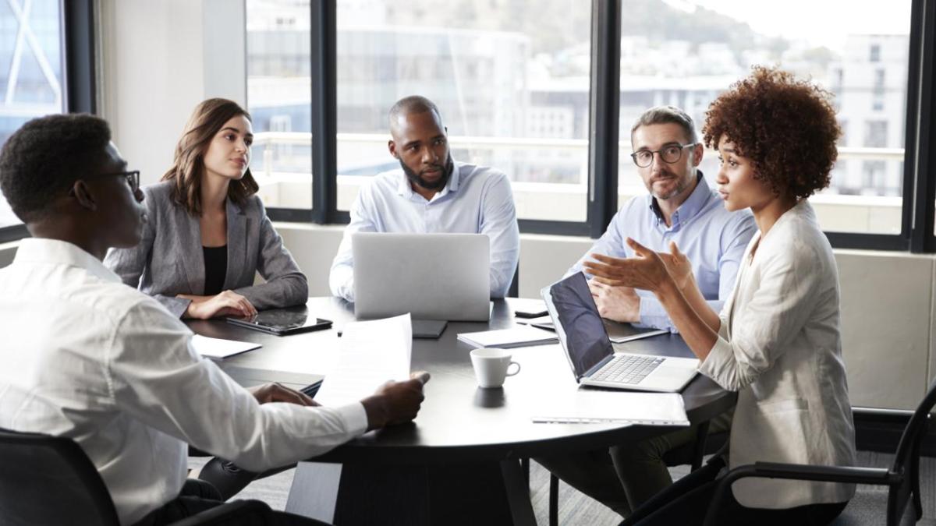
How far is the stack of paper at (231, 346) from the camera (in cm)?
246.1
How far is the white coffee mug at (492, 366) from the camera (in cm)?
209.6
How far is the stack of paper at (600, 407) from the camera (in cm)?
197.4
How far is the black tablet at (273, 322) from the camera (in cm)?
275.2
